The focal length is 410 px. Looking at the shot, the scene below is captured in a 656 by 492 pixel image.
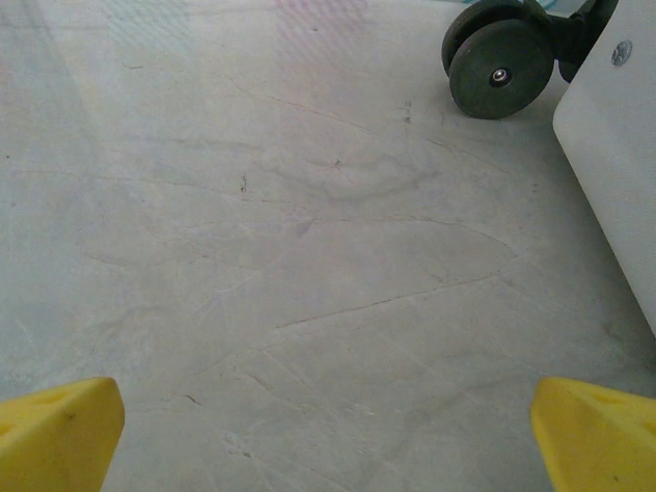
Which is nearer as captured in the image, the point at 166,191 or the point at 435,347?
the point at 435,347

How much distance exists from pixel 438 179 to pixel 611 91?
83 mm

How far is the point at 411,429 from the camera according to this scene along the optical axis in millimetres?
141

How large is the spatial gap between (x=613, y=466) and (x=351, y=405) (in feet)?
0.29

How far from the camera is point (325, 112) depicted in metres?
0.25

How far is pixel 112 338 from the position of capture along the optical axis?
15.3 cm

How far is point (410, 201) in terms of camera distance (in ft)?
0.69

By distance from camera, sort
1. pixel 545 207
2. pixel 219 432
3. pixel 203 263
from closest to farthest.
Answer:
pixel 219 432
pixel 203 263
pixel 545 207

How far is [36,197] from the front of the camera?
0.19 m

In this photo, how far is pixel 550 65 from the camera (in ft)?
0.76

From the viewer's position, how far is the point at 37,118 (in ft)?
0.75

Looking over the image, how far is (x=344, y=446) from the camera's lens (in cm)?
13.6

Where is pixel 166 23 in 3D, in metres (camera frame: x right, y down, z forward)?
(-0.124, -0.171, 0.309)

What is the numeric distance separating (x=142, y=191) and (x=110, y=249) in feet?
0.12

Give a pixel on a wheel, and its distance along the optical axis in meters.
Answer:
(500, 69), 0.234 meters

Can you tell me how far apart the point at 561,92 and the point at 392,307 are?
226mm

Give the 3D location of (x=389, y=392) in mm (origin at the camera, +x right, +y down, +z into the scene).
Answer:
(23, 54, 149)

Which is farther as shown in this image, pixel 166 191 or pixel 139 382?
pixel 166 191
